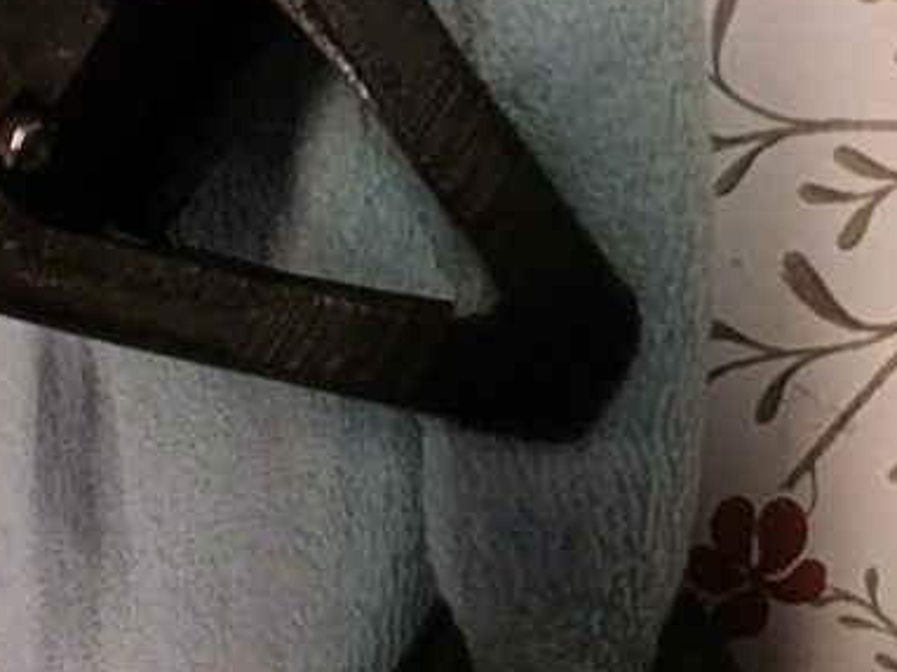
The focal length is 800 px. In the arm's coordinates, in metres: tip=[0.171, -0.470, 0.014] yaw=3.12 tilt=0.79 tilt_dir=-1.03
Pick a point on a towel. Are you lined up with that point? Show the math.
Towel: pixel (207, 560)
Spot straight below the gripper: (565, 624)
Gap right in the picture ≈ -0.070 m
Gap up in the picture ≈ -0.002 m
Picture right, in the arm's axes = (cos(yaw), sin(yaw)) = (cos(3.12), sin(3.12)) = (-1.000, 0.022)
Picture up, in the arm's axes = (-sin(yaw), cos(yaw)) = (-0.022, -1.000)
Move = gap right × picture right + gap up × picture up = -0.070 × (-1.000, 0.022) + (-0.002) × (-0.022, -1.000) = (0.070, 0.000) m
Goal = tip + move = (0.171, -0.470) + (0.070, 0.000) = (0.241, -0.470) m
Length of the move = √(0.070² + 0.000²) = 0.070 m
Lined up (within 0.02 m)? 0.070 ≥ 0.02, so no
